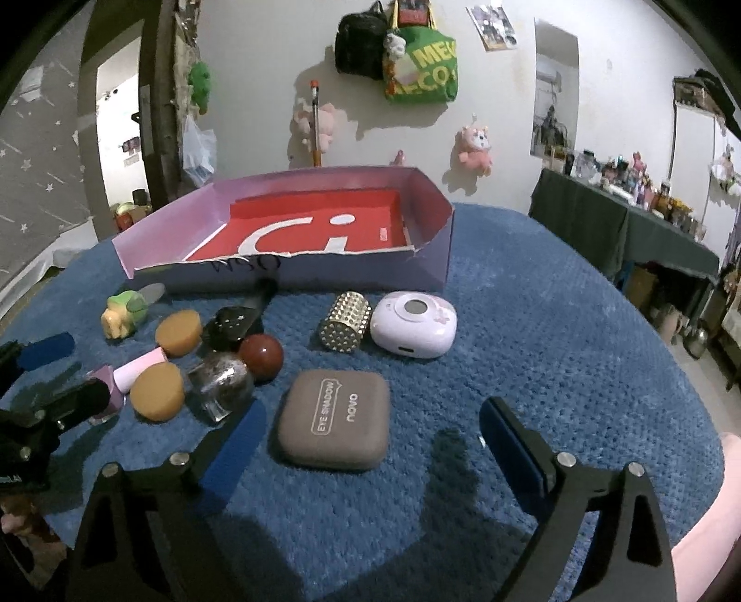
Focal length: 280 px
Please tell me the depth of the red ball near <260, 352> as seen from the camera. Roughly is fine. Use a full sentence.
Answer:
The red ball near <260, 352> lies at roughly 14 cm from the camera.
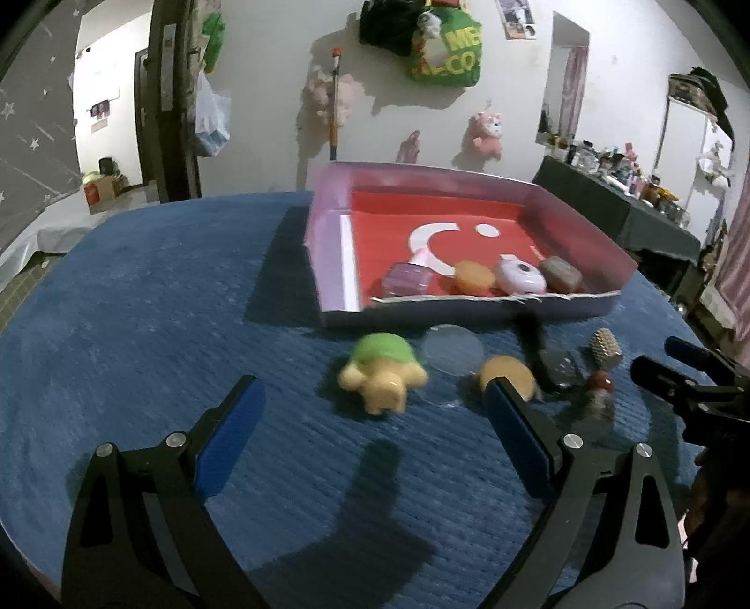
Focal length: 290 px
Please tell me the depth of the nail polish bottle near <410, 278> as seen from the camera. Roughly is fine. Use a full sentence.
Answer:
The nail polish bottle near <410, 278> lies at roughly 22 cm from the camera.
